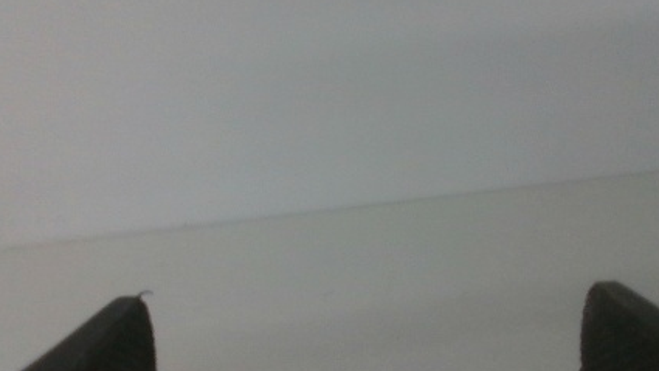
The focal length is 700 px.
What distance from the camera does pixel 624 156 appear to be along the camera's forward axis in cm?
70.3

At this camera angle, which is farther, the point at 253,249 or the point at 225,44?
the point at 253,249

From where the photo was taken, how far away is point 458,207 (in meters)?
0.678

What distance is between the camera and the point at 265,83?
600 mm

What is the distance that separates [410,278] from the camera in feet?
1.949

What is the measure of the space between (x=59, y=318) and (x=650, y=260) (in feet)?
1.620

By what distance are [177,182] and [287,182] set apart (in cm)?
10.0

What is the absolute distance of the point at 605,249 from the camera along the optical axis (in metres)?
0.615

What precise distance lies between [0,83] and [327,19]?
26.6 centimetres

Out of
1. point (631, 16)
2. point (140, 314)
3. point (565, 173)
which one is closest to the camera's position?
point (140, 314)

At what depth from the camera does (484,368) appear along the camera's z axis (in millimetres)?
509

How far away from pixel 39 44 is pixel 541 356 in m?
0.450

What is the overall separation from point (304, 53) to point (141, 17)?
0.133 metres

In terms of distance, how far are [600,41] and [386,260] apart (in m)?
0.276

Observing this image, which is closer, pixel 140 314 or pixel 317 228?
pixel 140 314

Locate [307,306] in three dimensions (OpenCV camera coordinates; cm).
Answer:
(-1.7, 9.8, 57.3)

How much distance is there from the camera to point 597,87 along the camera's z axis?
65.2cm

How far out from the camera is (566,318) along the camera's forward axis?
546 mm

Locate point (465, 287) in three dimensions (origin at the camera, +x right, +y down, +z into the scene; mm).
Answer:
(113, 85, 582)

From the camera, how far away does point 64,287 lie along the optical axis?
604 mm

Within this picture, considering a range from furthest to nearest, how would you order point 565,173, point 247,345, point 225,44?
point 565,173
point 225,44
point 247,345

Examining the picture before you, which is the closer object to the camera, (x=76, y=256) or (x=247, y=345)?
(x=247, y=345)

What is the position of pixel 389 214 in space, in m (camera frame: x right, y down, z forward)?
(0.058, 0.028, 0.673)
